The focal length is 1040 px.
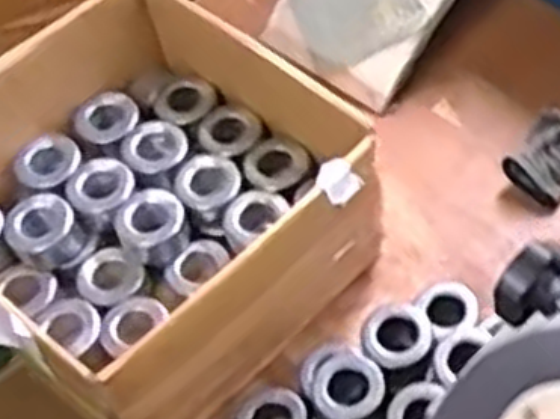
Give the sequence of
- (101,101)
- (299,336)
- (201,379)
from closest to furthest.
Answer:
(201,379), (299,336), (101,101)

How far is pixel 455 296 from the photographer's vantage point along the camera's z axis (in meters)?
0.92

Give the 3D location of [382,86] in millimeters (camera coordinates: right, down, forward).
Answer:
(109, -131, 1104)

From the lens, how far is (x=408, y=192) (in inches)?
41.23

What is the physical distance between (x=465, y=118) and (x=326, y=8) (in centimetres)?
19.6

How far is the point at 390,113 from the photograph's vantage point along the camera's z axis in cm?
110.7

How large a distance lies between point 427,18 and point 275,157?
228 millimetres

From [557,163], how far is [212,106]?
1.139 ft

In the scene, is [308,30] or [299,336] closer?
[299,336]

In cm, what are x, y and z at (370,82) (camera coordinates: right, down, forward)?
(9.8, -13.7, 111.8)

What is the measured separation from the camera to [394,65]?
3.565 ft

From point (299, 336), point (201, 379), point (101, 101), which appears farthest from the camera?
point (101, 101)

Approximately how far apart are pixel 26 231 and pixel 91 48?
0.18m

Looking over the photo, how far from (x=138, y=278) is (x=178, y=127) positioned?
0.15 m

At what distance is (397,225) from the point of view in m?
1.03

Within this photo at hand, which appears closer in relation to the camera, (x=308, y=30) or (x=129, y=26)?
(x=129, y=26)

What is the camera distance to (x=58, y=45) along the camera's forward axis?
3.293ft

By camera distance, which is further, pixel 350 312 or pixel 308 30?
pixel 308 30

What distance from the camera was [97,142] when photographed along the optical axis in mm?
1040

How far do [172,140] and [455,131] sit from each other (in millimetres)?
286

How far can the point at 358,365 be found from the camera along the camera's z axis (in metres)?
0.86

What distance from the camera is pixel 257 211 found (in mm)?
968

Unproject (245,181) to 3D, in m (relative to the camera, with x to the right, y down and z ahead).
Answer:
(-0.031, -0.026, 0.985)
